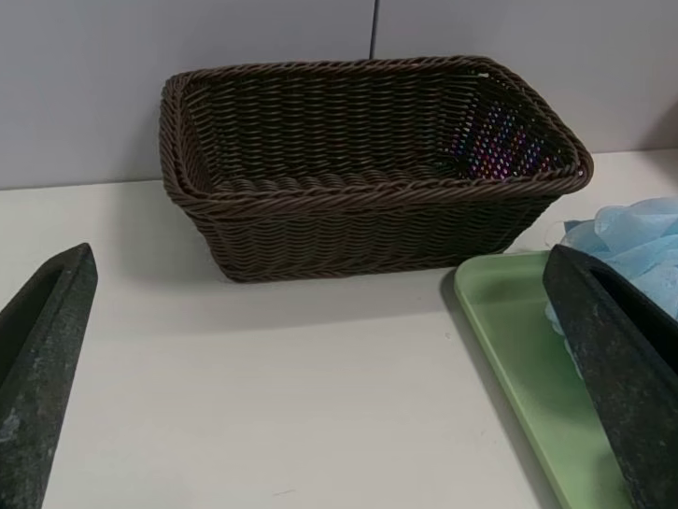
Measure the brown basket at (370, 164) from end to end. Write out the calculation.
Actual size ≈ 29.2 cm
Edge pixels: (162, 179), (589, 153)
Size in pixels = √((589 − 162)² + (179 − 153)²) = 428 px
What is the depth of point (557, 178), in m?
0.395
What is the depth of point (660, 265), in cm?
32.5
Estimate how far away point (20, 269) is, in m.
0.487
